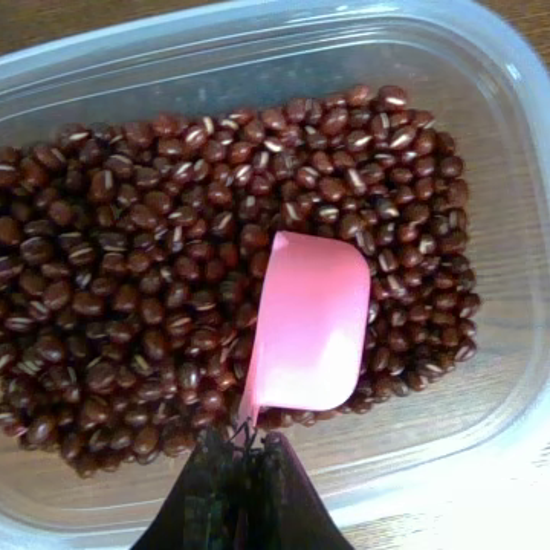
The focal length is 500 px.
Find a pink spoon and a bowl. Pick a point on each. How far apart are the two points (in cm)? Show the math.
Pink spoon: at (309, 341), depth ≈ 10.9 cm
Bowl: at (217, 58), depth ≈ 11.6 cm
Gap in the image plane ≈ 6.8 cm
Depth gap = 11.6 - 10.9 = 0.7 cm
Distance = √(gap in the image plane² + depth gap²) = √(6.8² + 0.7²) = 6.8 cm
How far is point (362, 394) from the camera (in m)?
0.14
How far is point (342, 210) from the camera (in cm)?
14.0
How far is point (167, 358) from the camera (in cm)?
13.0
